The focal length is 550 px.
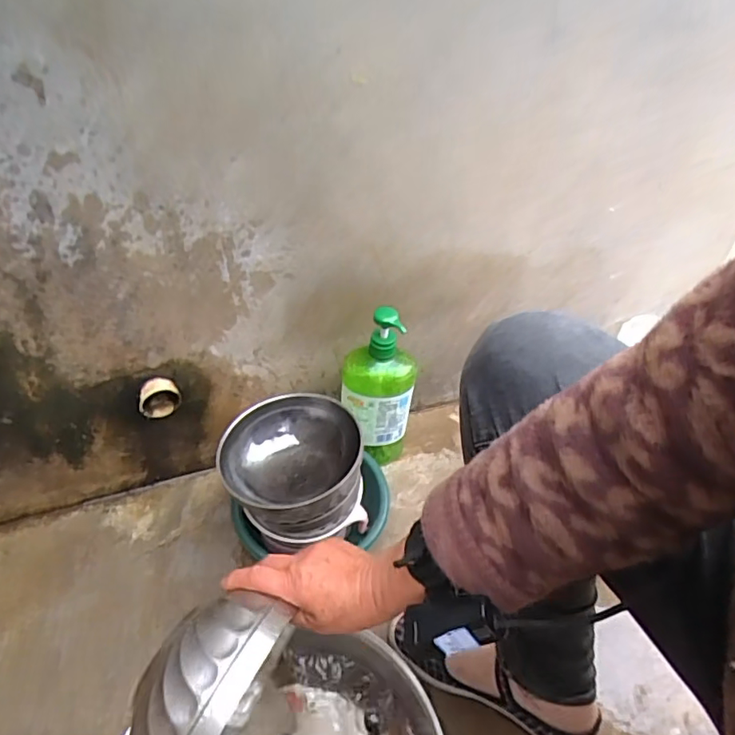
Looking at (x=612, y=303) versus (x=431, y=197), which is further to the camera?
(x=612, y=303)

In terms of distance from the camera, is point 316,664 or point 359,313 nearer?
point 316,664

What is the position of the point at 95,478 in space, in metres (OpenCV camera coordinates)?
(-0.367, 0.149, 0.745)

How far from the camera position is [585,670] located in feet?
1.764

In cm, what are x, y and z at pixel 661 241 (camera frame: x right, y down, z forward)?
(45.8, -19.6, 85.9)

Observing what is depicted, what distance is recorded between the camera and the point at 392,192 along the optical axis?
64.8 centimetres

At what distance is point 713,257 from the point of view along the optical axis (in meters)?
0.908

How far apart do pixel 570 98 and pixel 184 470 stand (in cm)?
70.5

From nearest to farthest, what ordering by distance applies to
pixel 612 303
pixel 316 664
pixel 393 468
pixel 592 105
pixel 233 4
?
pixel 233 4 → pixel 316 664 → pixel 592 105 → pixel 393 468 → pixel 612 303

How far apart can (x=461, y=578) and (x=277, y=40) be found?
18.47 inches

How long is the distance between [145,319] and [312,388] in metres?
0.263

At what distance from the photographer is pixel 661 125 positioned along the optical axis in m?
0.723

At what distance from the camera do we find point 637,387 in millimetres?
283

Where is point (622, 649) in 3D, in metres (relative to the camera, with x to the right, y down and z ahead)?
(0.307, 0.339, 0.664)

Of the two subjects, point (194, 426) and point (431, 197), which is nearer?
point (431, 197)

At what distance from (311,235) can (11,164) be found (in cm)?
29.5

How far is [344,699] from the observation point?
58.6 cm

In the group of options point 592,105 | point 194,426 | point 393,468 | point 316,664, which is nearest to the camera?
point 316,664

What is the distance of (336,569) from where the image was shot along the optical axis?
0.470 meters

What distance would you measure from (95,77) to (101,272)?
0.609 feet

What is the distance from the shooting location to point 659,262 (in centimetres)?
88.5

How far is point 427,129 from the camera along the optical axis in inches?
23.98

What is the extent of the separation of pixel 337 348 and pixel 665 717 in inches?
22.90
